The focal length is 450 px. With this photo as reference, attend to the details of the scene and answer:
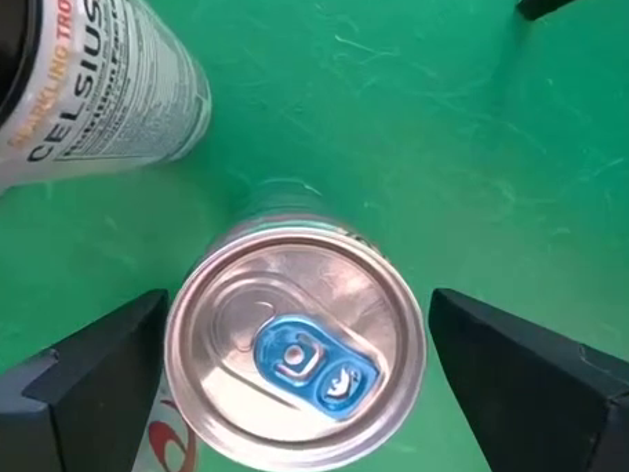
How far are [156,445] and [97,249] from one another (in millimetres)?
115

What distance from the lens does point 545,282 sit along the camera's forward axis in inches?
9.42

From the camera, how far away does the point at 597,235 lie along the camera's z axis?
237 mm

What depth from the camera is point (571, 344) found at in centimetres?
8.0

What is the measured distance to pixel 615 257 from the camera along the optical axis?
0.787 ft

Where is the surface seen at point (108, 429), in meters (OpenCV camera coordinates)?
(-0.034, 0.032, 0.071)

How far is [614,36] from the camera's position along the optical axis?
0.221 m

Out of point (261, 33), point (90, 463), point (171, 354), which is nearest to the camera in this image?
point (90, 463)

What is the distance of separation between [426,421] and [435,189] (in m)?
0.124

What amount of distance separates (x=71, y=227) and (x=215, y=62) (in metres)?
0.108

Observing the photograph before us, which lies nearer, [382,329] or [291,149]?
[382,329]

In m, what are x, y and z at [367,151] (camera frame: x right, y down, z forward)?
(0.025, -0.041, 0.222)

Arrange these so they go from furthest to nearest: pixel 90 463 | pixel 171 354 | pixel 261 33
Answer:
pixel 261 33 > pixel 171 354 > pixel 90 463

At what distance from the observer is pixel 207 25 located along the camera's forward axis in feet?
0.673

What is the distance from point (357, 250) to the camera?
0.089 meters

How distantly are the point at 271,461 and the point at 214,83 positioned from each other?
17.2 cm

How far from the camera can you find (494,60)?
22.0cm

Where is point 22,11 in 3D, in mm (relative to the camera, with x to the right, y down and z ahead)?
(-41, -32, 59)

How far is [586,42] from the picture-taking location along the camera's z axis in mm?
221

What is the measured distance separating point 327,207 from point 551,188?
0.110 m

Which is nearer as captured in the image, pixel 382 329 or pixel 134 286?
pixel 382 329

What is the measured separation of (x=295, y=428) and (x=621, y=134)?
22.1 centimetres
